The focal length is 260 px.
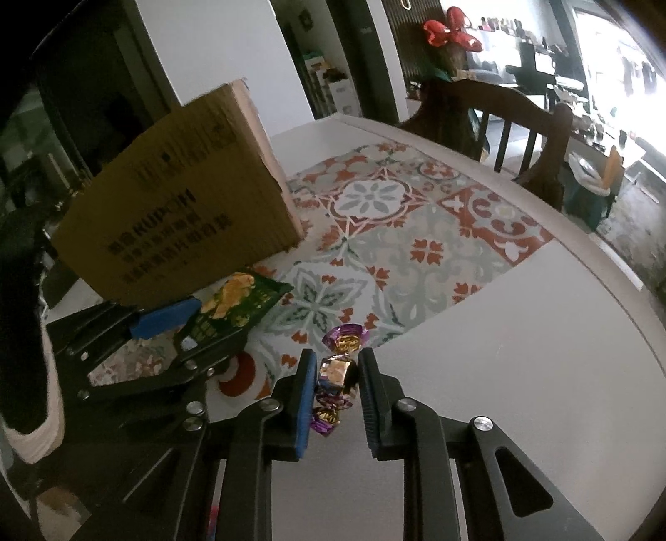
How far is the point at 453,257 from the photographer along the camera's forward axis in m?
0.170

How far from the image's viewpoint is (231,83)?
11.7 centimetres

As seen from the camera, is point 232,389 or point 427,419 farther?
point 232,389

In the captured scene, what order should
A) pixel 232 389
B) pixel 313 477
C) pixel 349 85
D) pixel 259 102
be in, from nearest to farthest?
pixel 313 477, pixel 232 389, pixel 259 102, pixel 349 85

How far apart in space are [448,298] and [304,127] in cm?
53.9

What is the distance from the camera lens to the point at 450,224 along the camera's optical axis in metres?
0.191

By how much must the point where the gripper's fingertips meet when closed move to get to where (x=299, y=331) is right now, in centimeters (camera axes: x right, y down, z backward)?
(-2.6, -0.7, -3.8)

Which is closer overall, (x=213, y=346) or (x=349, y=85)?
(x=213, y=346)

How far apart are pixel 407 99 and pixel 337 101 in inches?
50.72

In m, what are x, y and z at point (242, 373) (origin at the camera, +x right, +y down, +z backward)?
(-0.063, 0.058, -0.158)

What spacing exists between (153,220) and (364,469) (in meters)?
0.220

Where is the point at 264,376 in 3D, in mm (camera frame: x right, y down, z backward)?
(-47, 58, -152)

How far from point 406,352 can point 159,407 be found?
5.08 inches

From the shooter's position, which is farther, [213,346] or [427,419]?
[213,346]

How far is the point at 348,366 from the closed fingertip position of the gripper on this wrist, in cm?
2.7

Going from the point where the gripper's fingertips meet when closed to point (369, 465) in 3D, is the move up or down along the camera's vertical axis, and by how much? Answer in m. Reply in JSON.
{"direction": "down", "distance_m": 0.052}

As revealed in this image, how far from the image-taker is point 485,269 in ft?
0.510

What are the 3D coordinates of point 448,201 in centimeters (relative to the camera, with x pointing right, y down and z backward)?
(10.1, -7.7, -21.0)

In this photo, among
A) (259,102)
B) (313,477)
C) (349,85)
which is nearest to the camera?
(313,477)

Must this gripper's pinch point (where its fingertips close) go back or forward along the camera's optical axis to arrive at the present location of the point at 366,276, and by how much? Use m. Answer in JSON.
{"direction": "forward", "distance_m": 0.052}

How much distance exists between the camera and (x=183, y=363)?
0.351 feet

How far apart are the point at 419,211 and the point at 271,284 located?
0.140 metres

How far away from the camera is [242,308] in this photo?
0.519 ft

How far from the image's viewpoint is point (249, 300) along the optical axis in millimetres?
162

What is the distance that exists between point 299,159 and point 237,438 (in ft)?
1.312

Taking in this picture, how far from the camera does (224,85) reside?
11.4 centimetres

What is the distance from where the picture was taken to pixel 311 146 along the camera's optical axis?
39.8 centimetres
